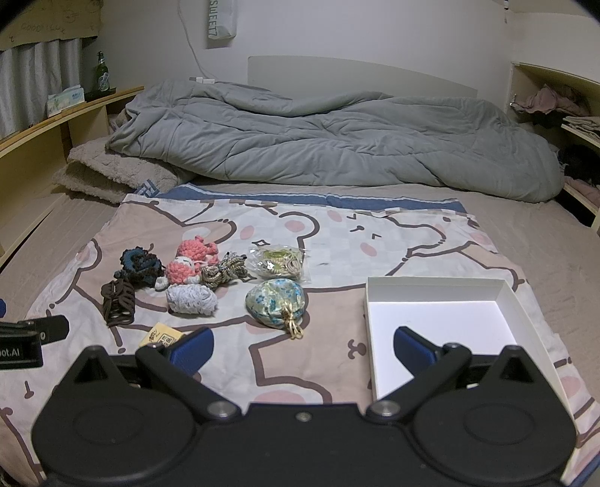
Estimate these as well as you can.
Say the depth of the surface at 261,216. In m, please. Approximately 0.624 meters.
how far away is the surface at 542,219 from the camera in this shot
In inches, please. Roughly 28.5 inches from the viewpoint.
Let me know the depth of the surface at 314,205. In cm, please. I'd say 65.9 centimeters.
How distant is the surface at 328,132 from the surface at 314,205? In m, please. It's about 0.469 meters.
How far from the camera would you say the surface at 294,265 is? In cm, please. Roughly 47.9 centimeters.
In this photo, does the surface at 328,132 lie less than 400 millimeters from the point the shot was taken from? no
